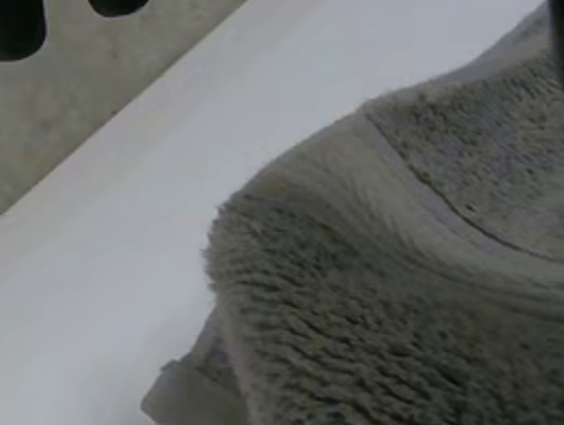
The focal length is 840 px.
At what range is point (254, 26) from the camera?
60.2 cm

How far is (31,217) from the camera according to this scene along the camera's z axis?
1.914 ft

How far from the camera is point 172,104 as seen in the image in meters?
0.582

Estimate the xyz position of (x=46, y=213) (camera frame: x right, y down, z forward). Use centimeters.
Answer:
(-16.1, 0.0, 56.4)

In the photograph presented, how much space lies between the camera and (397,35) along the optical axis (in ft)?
1.410

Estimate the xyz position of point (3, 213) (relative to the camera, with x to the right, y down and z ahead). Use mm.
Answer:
(-218, -1, 641)

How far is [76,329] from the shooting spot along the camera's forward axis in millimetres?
385

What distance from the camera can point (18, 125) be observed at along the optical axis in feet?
2.085

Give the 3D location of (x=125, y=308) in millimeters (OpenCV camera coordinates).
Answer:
(-70, 42, 370)

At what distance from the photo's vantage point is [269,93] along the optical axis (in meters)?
0.476

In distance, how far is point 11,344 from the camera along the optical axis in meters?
0.419

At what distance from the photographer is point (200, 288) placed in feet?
1.122
